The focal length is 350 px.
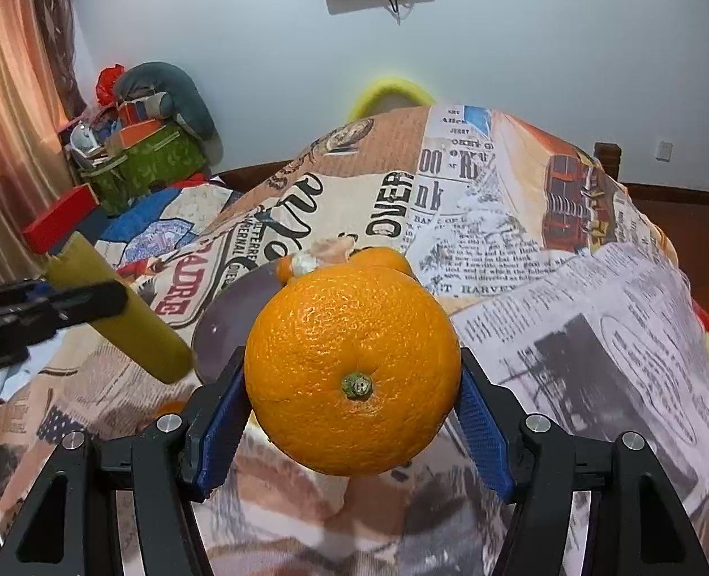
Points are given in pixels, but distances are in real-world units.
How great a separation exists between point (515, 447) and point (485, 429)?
0.011m

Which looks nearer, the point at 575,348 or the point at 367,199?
the point at 575,348

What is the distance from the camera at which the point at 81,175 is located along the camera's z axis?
4.398ft

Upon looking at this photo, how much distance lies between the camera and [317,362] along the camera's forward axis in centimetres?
9.2

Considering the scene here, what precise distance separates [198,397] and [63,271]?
11.5cm

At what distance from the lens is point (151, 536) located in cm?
4.3

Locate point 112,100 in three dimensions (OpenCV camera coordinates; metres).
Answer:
(-1.299, -0.985, 1.342)

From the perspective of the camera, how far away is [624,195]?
385 mm

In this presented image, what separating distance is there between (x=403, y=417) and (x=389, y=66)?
1.400 meters

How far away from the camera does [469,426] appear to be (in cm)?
9.1

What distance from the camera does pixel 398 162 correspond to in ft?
1.510

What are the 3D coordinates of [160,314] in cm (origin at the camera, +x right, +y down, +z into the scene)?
(-19.6, 2.9, 31.7)

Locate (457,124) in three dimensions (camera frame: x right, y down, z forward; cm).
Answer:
(17.1, -26.6, 51.4)

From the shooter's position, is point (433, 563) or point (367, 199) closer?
point (433, 563)

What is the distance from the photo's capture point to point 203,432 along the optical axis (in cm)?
7.3

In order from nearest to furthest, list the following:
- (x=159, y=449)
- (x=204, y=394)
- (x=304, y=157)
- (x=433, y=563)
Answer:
1. (x=159, y=449)
2. (x=204, y=394)
3. (x=433, y=563)
4. (x=304, y=157)

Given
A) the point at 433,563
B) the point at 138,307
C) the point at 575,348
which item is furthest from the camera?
the point at 575,348

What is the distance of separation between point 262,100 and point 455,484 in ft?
5.247

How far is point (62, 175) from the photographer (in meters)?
1.244

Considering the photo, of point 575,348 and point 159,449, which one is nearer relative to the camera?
point 159,449

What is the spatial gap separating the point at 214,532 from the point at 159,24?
193.0 cm

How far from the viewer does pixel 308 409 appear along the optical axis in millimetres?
90

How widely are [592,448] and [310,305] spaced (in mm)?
86
